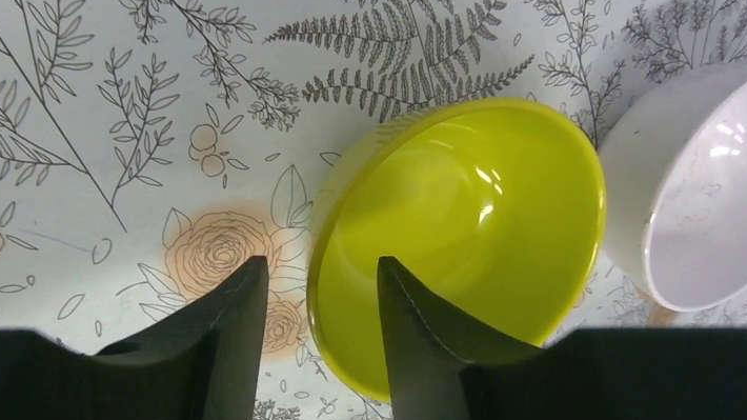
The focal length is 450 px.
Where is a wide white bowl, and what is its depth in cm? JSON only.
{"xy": [668, 226], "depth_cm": 23.1}
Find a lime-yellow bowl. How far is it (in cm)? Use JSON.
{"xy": [464, 193], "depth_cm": 18.9}
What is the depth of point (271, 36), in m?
0.15
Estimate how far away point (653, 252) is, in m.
0.22
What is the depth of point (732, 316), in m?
0.33
